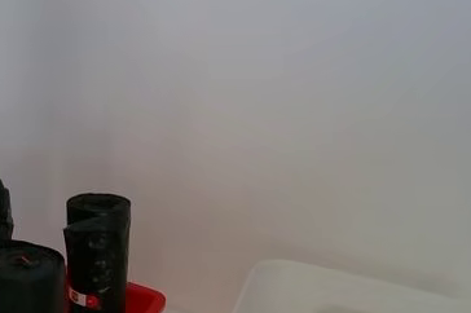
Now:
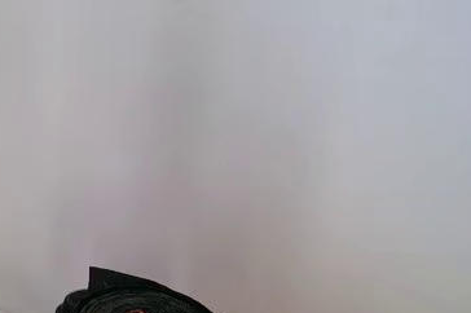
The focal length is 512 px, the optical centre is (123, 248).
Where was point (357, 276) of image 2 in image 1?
[190, 163]
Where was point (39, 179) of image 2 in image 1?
out of view
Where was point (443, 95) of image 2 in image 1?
[237, 21]
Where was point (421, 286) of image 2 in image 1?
[232, 166]
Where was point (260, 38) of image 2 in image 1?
out of view
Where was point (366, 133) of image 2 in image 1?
[189, 51]
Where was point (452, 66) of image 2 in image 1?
out of view
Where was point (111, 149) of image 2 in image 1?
out of view
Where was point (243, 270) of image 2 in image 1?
[108, 168]
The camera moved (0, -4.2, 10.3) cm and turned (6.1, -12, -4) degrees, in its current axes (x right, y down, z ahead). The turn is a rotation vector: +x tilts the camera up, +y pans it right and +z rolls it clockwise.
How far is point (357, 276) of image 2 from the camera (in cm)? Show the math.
In image 1: (190, 163)
Lens distortion: small
Without the rotation = (190, 163) rotated by (-6.1, 12, 4) degrees = (307, 224)
Disparity in y = 224 - 276 = -52 px
Pixels from centre = 224 - 248 = -24 px
Depth = (focal length * move down - pixels from centre * move ahead) / disparity = (512 * (-4.2) - (-24) * 10.3) / (-52) = (-2150.4 - (-247.2)) / (-52) = -1903.2 / (-52) = 36.6 cm
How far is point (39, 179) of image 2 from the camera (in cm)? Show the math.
In image 1: out of view, so can't triangulate
Depth ~ 52.1 cm
